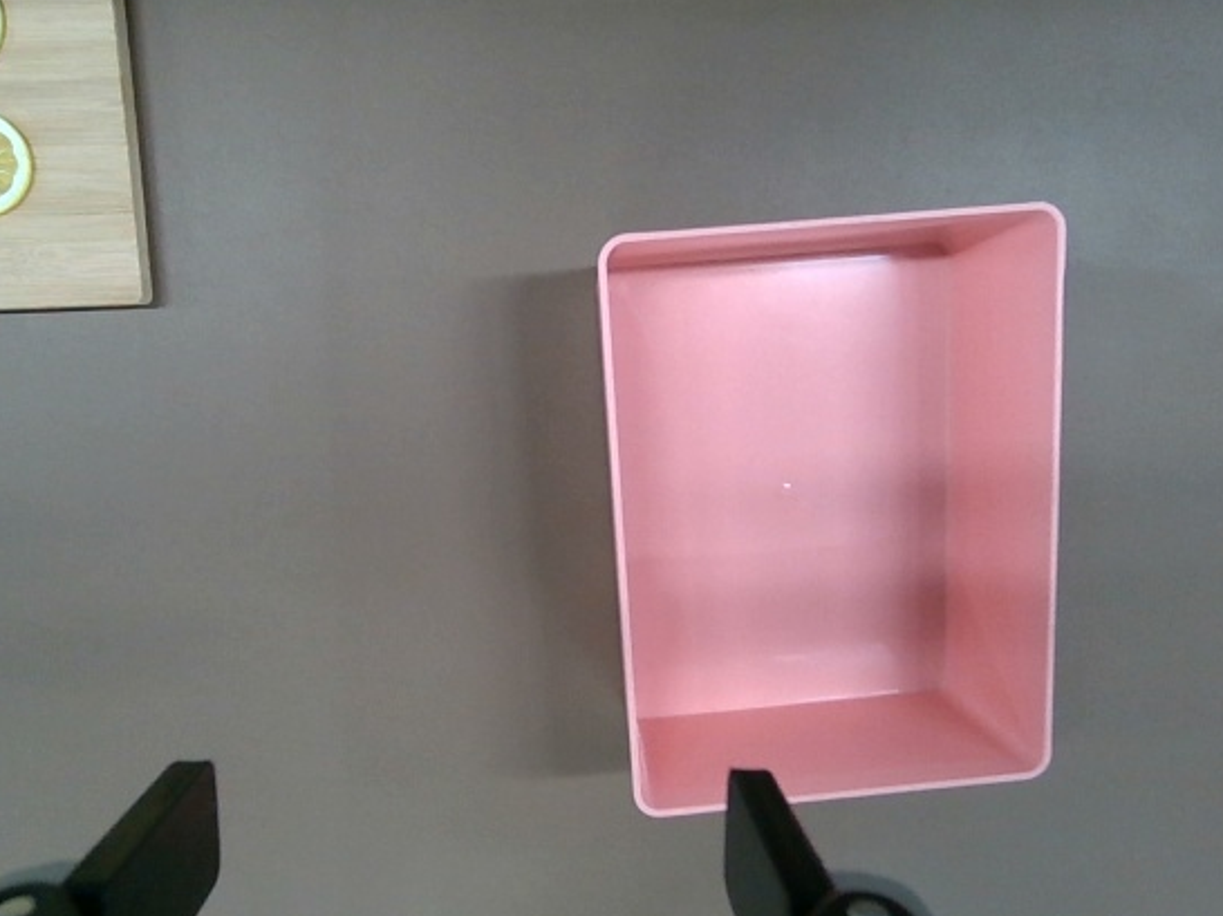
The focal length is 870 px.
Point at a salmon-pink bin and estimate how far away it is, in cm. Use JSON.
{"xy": [832, 388], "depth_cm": 54.9}
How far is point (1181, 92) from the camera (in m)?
0.527
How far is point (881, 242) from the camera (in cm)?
51.8
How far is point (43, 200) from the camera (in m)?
0.498
